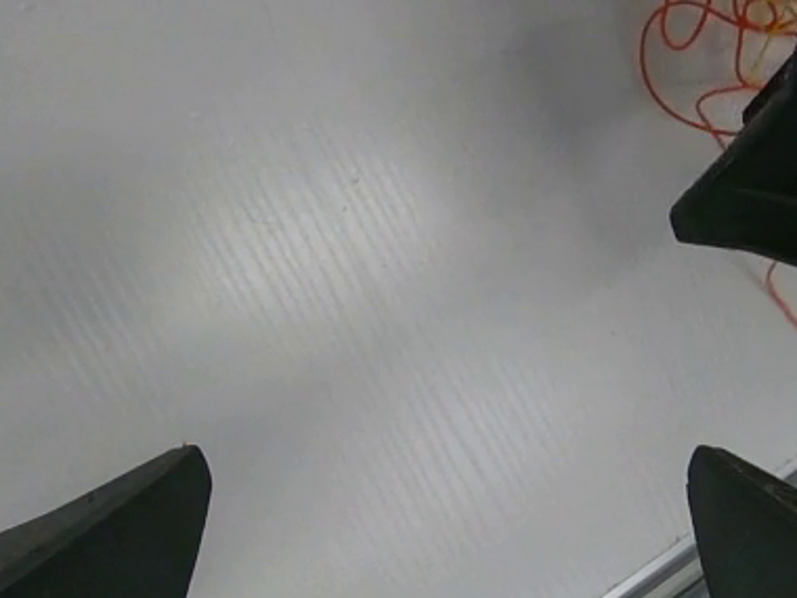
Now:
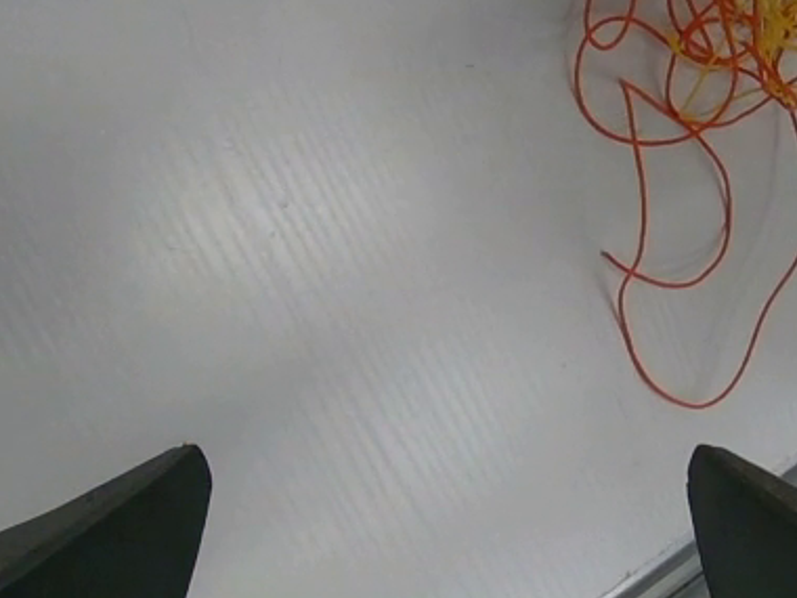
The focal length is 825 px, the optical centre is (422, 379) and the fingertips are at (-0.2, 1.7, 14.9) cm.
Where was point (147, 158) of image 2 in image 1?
[231, 138]
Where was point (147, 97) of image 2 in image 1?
[233, 84]
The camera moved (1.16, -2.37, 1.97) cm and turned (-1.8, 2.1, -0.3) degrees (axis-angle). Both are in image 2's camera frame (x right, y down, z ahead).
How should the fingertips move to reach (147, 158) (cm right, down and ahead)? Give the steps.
Match in image 1: (231, 138)
Lens distortion: small
With the camera's turn undone = (231, 138) rotated by (1.8, -2.1, 0.3) degrees = (198, 106)
Disparity in y = 106 − 158 = -52 px
Pixels from centre = 106 − 379 = -273 px
Depth = (focal length × move down − pixels from centre × move ahead) ÷ disparity = (825 × (-2.37) − (-273) × 1.97) ÷ (-52) = (-1955.25 − (-537.81)) ÷ (-52) = -1417.44 ÷ (-52) = 27.3 cm
Right of the camera = (x − centre x) × depth ÷ focal length = (147 − 422) × 27.3 ÷ 825 = -9.1 cm
Down from the camera = (y − centre y) × depth ÷ focal length = (158 − 379) × 27.3 ÷ 825 = -7.3 cm
Offset = (right, down, depth) − fingertips = (-9.1, -7.3, 27.3) − (-0.2, 1.7, 14.9) = (-8.9, -9.0, 12.4) cm
Between the fingers? no
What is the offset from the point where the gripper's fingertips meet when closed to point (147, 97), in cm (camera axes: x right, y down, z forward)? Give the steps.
Match in image 1: (233, 84)
Lens distortion: small
With the camera's turn undone = (233, 84) rotated by (1.8, -2.1, 0.3) degrees = (200, 50)
Disparity in x = 200 − 147 = 53 px
Pixels from centre = 200 − 422 = -222 px
Depth = (focal length × move right − pixels from centre × move ahead) ÷ disparity = (825 × 1.16 − (-222) × 1.97) ÷ 53 = (957 − (-437.34)) ÷ 53 = 1394.34 ÷ 53 = 26.3 cm
Right of the camera = (x − centre x) × depth ÷ focal length = (147 − 422) × 26.3 ÷ 825 = -8.8 cm
Down from the camera = (y − centre y) × depth ÷ focal length = (97 − 379) × 26.3 ÷ 825 = -9.0 cm
Offset = (right, down, depth) − fingertips = (-8.8, -9.0, 26.3) − (-0.2, 1.7, 14.9) = (-8.6, -10.7, 11.4) cm
Between the fingers? no
